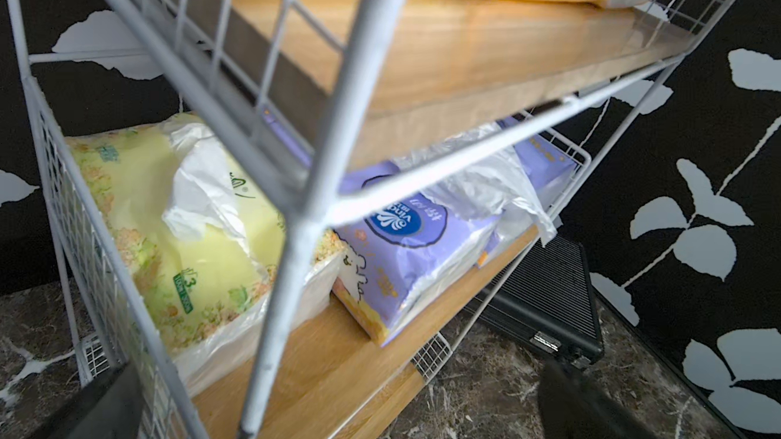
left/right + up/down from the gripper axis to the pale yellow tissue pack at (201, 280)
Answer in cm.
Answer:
5.6 cm left and 2.0 cm down.
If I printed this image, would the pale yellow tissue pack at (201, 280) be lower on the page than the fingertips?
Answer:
No.
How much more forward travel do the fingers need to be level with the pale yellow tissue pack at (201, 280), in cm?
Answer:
5.6 cm forward.
